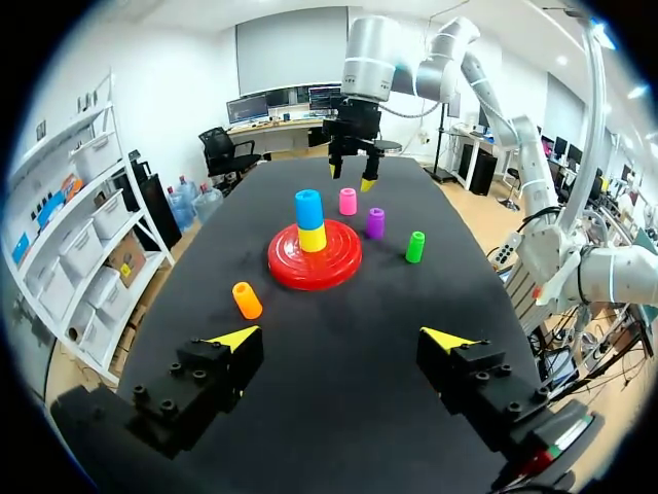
> Tell me the distance from the viewpoint to the point at (197, 109).
1866 millimetres
> Now determine: the point at (505, 234) or the point at (227, 367), which is farther from the camera?
the point at (505, 234)
> what is distance of the point at (407, 256) to the camera
379 millimetres
> Compute the norm of the vector from the point at (505, 234) to the point at (162, 176).
3564 millimetres
> Distance, the point at (343, 315) to the point at (197, 109)?
3046 millimetres
> For this image, determine the depth of the point at (162, 176).
1593 millimetres
